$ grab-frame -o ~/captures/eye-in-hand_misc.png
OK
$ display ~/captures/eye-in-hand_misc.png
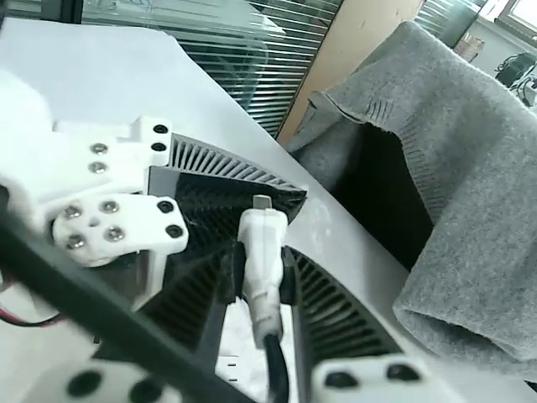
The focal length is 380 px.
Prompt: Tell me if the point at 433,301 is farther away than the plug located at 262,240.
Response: Yes.

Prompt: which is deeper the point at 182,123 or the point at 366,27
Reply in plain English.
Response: That would be the point at 366,27.

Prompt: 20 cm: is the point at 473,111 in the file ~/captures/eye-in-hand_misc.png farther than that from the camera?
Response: Yes.

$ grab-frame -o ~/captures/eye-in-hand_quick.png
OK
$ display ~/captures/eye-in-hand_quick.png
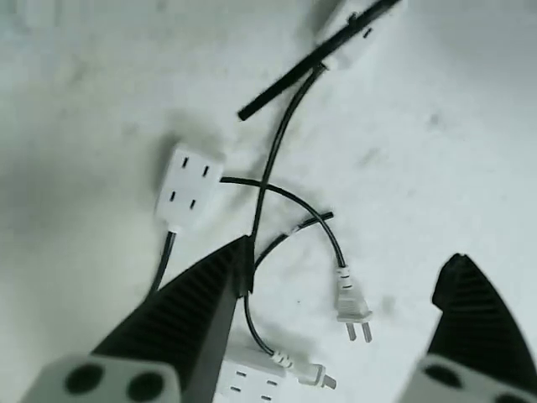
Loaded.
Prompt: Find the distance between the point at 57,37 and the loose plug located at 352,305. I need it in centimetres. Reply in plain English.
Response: 24.3 cm or so.

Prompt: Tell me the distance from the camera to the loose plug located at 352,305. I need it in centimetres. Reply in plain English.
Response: Looks like 26.0 cm.

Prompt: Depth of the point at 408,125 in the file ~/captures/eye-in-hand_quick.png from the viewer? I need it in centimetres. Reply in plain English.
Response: That's 24.4 cm.

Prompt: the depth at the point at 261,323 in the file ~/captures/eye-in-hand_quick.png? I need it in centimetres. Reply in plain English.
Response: Roughly 26.2 cm.

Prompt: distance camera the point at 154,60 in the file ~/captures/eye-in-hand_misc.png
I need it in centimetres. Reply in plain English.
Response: I'd say 56.2 cm.

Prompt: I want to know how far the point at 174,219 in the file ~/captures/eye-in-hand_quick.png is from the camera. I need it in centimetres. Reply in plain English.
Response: Roughly 23.5 cm.

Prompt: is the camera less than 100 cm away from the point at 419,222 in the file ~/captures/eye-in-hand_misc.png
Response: Yes.

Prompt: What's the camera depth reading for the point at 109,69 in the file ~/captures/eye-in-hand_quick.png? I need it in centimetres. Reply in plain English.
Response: It's 21.7 cm away.

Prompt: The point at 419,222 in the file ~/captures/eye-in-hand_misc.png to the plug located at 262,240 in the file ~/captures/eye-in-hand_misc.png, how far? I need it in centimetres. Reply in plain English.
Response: Approximately 45.1 cm.

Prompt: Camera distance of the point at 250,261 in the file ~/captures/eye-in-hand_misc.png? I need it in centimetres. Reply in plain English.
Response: 12.1 cm, roughly.

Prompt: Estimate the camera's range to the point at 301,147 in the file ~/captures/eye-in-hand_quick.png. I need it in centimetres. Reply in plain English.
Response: Approximately 23.8 cm.

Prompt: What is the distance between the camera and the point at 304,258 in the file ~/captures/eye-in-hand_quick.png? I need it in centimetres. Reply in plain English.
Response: It's roughly 25.5 cm from the lens.

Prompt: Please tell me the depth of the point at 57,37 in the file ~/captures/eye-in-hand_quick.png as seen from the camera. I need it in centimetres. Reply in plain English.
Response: About 21.0 cm from the camera.

